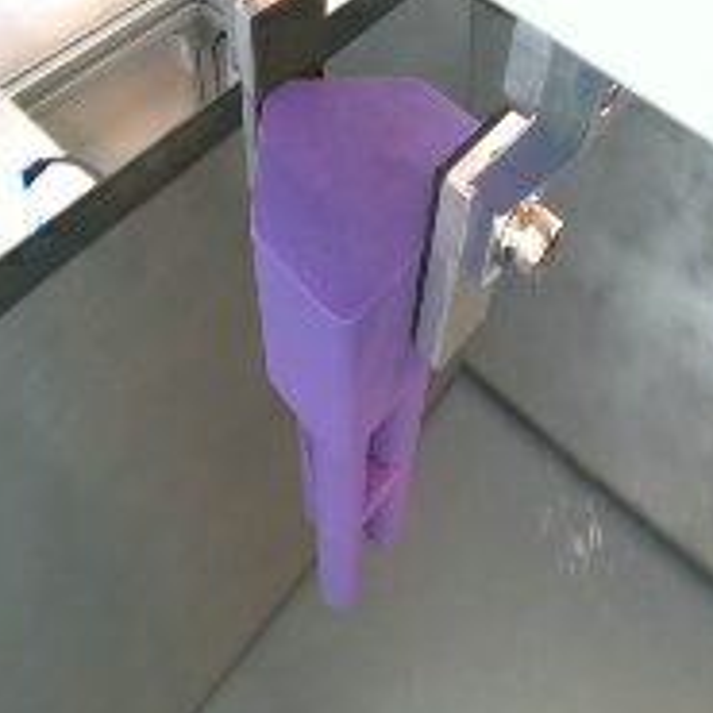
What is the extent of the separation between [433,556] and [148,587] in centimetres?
19.4

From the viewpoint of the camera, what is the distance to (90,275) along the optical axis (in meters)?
0.324

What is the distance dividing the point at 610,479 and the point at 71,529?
0.363 metres

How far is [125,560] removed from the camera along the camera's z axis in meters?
0.335

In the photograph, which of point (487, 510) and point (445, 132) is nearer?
point (445, 132)

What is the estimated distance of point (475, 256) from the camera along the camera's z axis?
12.9cm

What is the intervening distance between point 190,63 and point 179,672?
79.1 centimetres

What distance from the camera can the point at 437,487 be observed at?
45.3cm

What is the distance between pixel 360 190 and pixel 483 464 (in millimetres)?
347

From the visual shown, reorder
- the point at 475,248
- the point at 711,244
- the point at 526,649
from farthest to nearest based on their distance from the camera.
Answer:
1. the point at 711,244
2. the point at 526,649
3. the point at 475,248

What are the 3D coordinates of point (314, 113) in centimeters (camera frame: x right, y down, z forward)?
(-1.1, -4.5, 14.9)

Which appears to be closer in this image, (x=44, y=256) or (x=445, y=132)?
(x=445, y=132)

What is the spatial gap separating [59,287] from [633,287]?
0.382 m

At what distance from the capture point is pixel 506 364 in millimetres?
483

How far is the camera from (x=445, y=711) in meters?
0.377

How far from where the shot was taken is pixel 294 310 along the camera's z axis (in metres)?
0.138

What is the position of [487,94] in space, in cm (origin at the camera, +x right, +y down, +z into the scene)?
(10.6, -16.1, 50.0)

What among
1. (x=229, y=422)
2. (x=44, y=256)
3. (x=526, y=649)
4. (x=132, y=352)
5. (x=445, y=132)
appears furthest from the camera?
(x=526, y=649)

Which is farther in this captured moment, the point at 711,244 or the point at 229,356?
the point at 711,244

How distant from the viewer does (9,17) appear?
74.5cm

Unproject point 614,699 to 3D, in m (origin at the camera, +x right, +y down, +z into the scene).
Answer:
(0.162, 0.162, 0.387)

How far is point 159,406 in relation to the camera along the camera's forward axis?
0.347 m

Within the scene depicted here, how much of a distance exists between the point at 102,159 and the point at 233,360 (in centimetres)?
66.1
